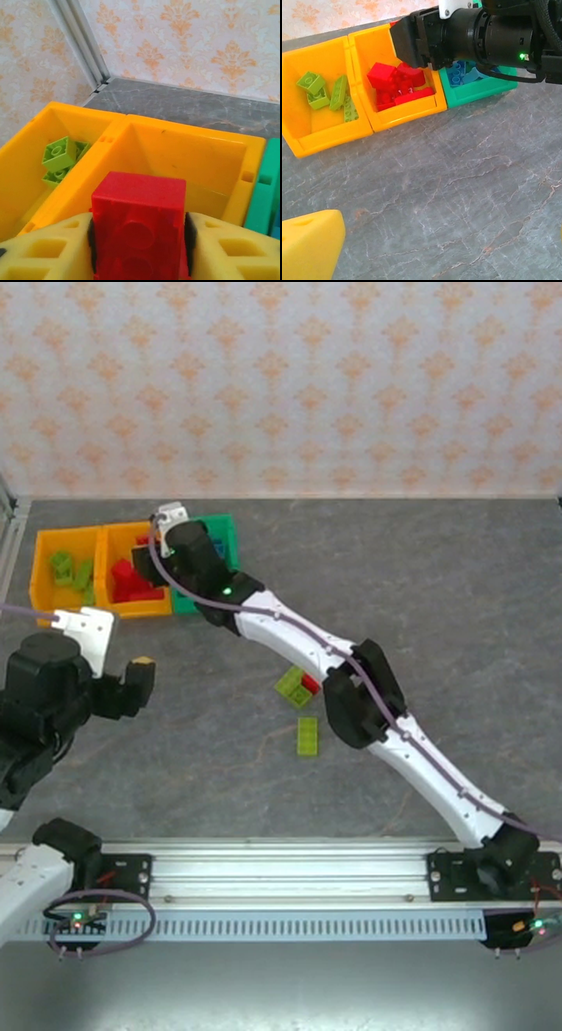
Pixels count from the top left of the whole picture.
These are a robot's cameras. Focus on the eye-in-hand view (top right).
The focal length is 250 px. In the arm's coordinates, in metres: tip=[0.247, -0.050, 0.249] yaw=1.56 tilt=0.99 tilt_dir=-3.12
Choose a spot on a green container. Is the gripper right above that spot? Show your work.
Green container: pixel (483, 93)
Going straight down, the gripper lands at: (463, 260)
Error right in the image ≈ 0.038 m
Error up in the image ≈ 0.233 m
Image right, in the arm's axes = (cos(yaw), sin(yaw)) = (cos(1.56), sin(1.56)) = (0.011, 1.000)
Image up, in the arm's axes = (-sin(yaw), cos(yaw)) = (-1.000, 0.011)
Move = error right × image right + error up × image up = 0.038 × (0.011, 1.000) + 0.233 × (-1.000, 0.011) = (-0.233, 0.041) m
Target = tip + move = (0.247, -0.050) + (-0.233, 0.041) = (0.014, -0.009) m
Distance to move = √((-0.233)² + 0.041²) = 0.237 m
Lined up (within 0.02 m)? 0.237 ≥ 0.02, so no
